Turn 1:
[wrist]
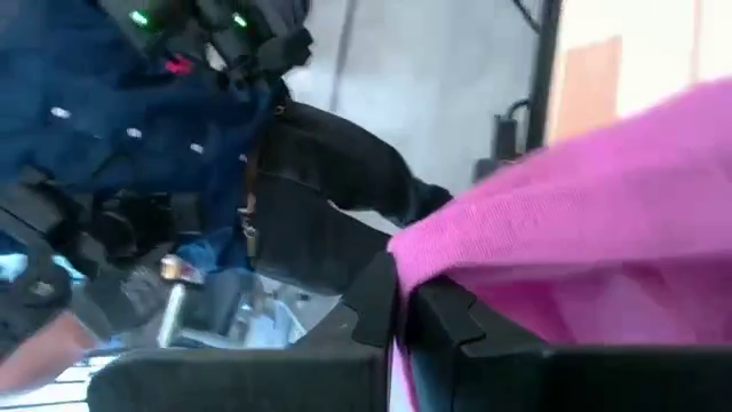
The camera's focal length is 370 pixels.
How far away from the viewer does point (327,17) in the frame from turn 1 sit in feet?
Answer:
About 9 ft
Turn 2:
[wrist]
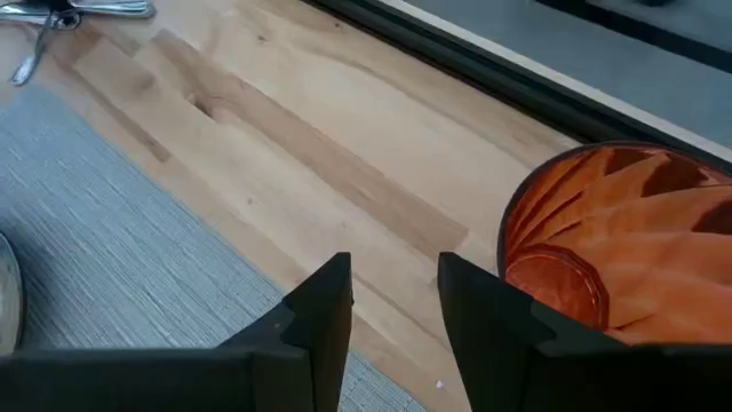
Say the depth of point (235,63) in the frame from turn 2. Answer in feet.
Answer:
About 1 ft
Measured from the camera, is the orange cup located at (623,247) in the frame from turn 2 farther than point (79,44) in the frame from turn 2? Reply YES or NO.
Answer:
NO
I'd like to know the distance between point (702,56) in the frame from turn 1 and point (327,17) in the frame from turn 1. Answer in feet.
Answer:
About 9 ft
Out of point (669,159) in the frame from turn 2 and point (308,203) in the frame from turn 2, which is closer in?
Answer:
Point (669,159) in the frame from turn 2
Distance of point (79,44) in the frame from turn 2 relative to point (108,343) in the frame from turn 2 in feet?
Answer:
About 1 ft
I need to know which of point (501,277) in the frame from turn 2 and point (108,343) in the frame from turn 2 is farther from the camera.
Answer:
Point (108,343) in the frame from turn 2
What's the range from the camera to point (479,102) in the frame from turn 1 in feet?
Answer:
About 5 ft
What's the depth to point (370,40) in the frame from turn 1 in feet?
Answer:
About 7 ft
